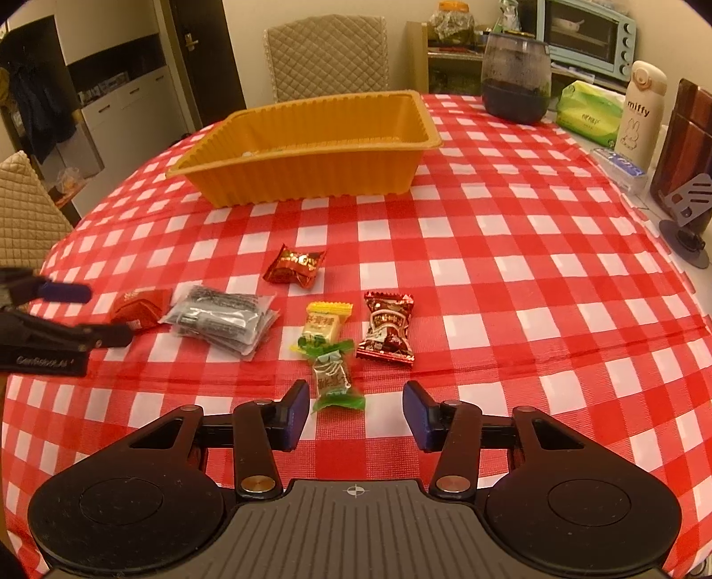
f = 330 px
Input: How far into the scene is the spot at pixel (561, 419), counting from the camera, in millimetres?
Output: 163 millimetres
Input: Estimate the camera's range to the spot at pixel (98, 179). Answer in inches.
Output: 63.6 inches
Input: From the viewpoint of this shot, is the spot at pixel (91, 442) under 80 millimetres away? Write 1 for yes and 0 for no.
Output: 0
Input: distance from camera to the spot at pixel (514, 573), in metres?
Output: 0.033 metres
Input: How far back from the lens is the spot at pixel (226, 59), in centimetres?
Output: 221.3 centimetres
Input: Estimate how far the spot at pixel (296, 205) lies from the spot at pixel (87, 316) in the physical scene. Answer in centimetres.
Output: 25.2 centimetres
